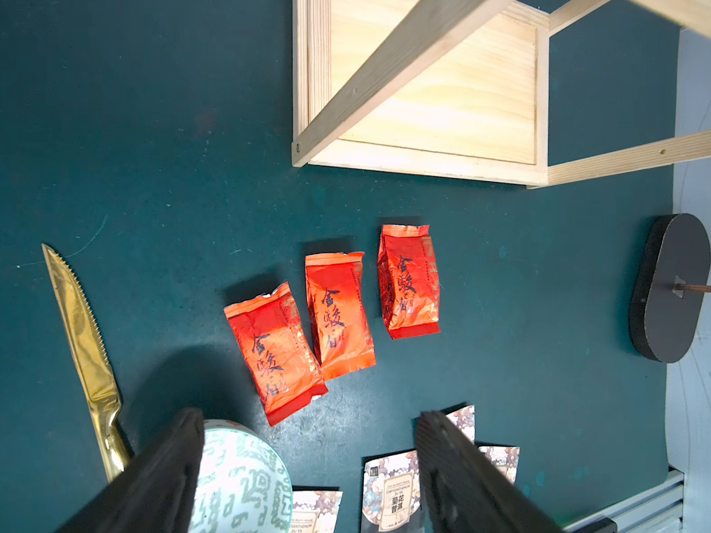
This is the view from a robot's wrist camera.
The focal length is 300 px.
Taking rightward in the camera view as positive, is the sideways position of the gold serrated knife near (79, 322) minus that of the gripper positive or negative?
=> negative
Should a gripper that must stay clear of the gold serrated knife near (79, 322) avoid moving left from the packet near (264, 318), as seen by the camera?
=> yes
